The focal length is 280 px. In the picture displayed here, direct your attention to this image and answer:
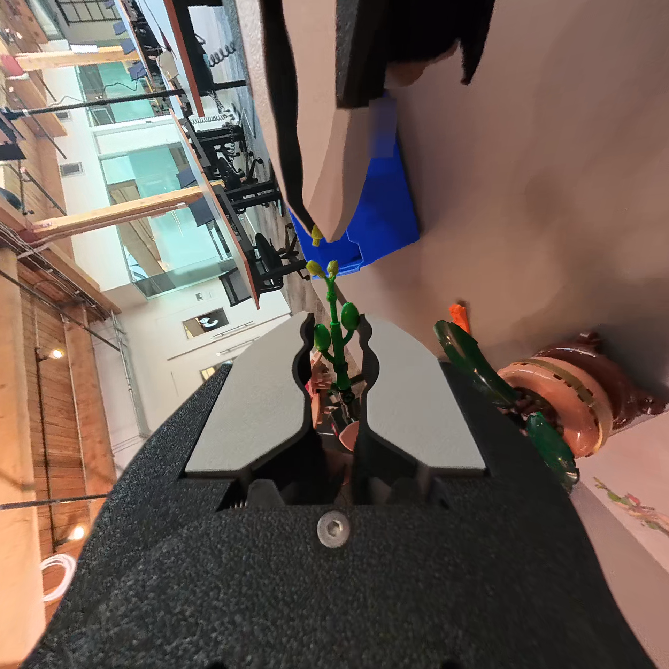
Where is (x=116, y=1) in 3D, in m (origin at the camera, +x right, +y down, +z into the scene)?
(-3.238, -4.939, 4.164)

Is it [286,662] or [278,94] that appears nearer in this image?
[286,662]

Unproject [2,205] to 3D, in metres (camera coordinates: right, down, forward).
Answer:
(-3.859, -1.507, 3.267)

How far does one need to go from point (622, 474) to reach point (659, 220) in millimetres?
219

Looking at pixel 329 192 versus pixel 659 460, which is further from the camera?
pixel 659 460

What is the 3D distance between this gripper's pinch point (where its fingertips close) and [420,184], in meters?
0.28

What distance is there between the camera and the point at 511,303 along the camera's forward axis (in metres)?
0.29

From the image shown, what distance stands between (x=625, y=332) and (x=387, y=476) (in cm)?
24.8

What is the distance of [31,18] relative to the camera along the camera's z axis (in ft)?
15.64

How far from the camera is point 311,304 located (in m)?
3.92

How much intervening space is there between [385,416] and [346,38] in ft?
0.30

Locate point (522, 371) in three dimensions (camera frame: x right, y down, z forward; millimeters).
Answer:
(148, 29, 222)

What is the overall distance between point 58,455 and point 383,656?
189.66 inches

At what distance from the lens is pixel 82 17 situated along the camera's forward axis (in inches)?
181.61

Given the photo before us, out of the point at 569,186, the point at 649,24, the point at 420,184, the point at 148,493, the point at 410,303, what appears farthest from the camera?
the point at 410,303

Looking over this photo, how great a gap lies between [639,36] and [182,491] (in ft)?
0.96

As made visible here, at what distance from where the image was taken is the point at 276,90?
0.10 meters

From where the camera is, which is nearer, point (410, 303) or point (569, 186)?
point (569, 186)

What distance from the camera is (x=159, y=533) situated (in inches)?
2.08

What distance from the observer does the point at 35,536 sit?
232.3cm

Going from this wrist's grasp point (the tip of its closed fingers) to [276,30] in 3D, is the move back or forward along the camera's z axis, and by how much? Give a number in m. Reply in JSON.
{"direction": "back", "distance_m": 0.057}

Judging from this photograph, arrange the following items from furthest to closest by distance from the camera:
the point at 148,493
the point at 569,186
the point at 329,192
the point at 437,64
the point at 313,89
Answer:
the point at 437,64 → the point at 569,186 → the point at 329,192 → the point at 313,89 → the point at 148,493

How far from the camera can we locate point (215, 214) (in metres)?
3.10

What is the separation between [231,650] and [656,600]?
0.45m

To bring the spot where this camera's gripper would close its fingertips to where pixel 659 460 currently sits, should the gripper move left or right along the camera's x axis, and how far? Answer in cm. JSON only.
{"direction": "right", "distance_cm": 25.6}

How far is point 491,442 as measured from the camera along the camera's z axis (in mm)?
68

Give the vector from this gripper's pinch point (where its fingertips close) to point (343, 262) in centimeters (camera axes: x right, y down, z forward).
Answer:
(1.6, -12.4, 37.4)
